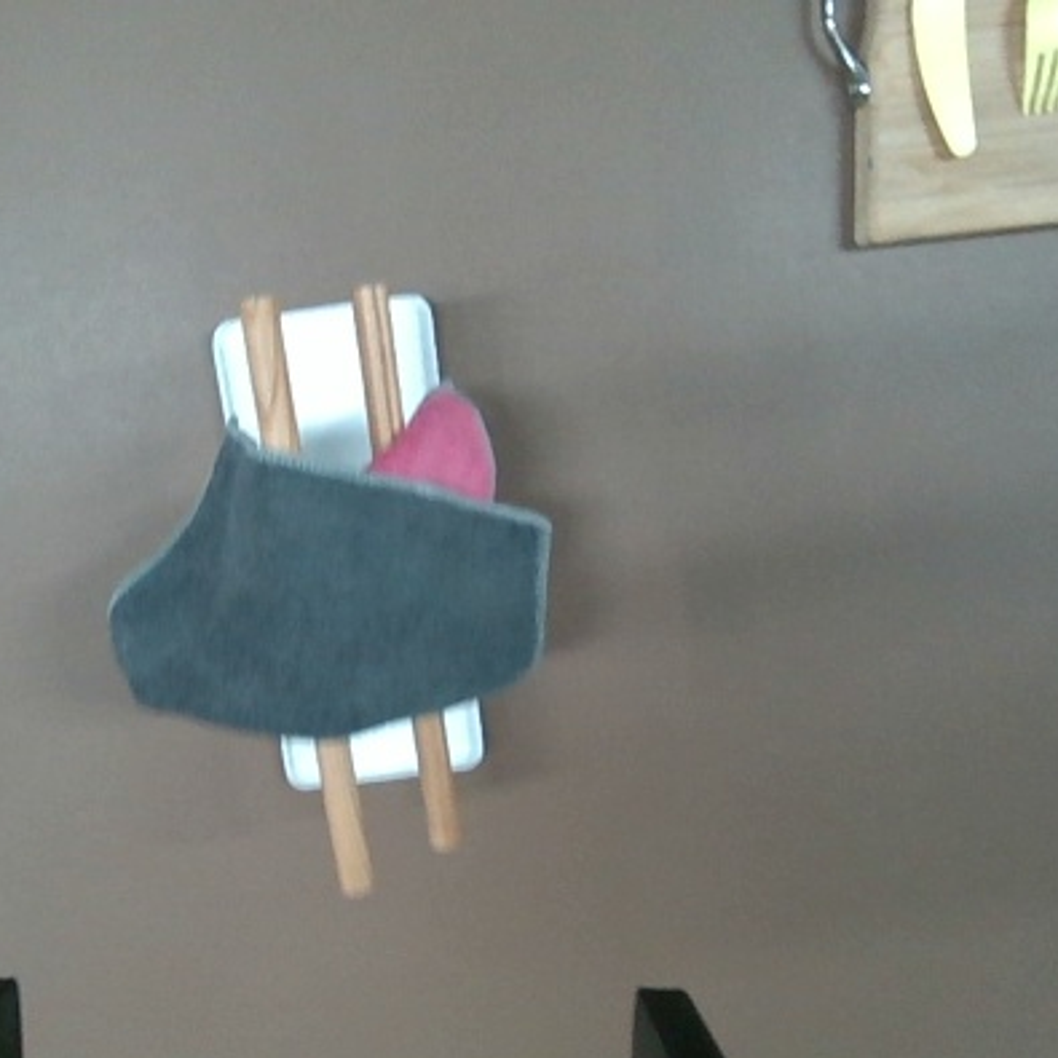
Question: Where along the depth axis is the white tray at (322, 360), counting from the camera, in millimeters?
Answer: ~497mm

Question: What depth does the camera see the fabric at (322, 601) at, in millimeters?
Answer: ~401mm

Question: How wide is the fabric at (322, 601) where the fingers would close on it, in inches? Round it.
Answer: ~4in

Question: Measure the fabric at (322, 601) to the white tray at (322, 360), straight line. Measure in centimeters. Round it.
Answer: ~15cm

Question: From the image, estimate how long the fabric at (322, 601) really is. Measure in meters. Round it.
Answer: ~0.16m

